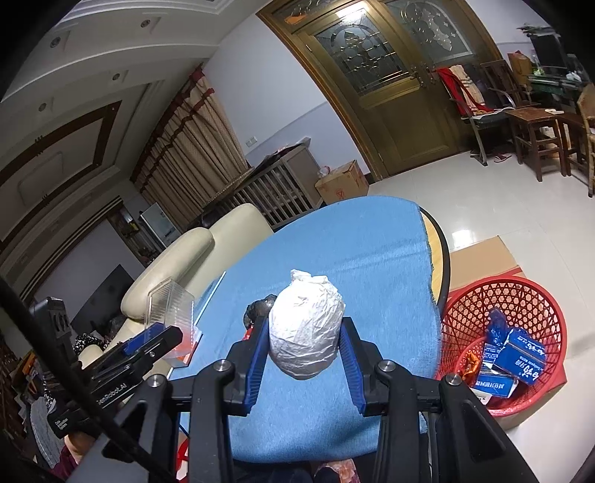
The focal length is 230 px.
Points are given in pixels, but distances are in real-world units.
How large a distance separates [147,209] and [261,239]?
391.1 centimetres

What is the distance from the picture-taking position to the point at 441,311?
275 millimetres

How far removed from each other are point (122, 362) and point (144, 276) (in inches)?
30.30

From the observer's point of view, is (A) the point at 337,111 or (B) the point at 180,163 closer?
(A) the point at 337,111

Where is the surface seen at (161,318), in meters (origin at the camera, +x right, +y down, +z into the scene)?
(-0.155, 0.064, 0.211)

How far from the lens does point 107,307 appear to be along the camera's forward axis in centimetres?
279.7

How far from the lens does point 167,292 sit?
0.22 metres

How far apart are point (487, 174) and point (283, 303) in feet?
7.05

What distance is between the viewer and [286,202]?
7.918ft

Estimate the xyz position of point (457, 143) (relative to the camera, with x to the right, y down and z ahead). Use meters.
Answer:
(1.771, -1.329, 1.886)

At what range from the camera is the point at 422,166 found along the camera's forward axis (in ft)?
7.19

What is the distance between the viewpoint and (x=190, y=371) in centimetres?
51.5

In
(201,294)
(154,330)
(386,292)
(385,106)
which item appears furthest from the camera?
(385,106)

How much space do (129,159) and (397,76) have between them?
453.7cm

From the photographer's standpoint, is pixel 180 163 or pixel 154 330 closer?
pixel 154 330

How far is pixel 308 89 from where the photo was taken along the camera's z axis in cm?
205.2

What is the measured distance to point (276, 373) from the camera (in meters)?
0.37

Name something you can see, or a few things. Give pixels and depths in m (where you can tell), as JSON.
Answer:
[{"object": "blue-clothed counter", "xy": [372, 260], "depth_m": 0.462}, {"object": "red basket", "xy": [536, 297]}, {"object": "crumpled white wad", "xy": [305, 327], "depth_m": 0.104}]
